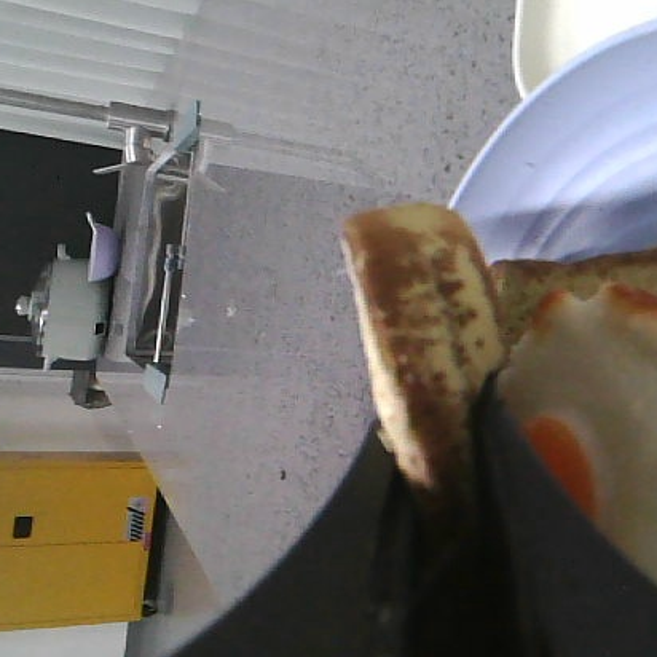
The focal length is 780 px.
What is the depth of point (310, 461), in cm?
41.1
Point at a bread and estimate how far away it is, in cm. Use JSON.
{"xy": [418, 268], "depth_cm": 10.3}
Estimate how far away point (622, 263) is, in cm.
17.4
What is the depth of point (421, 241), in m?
0.106
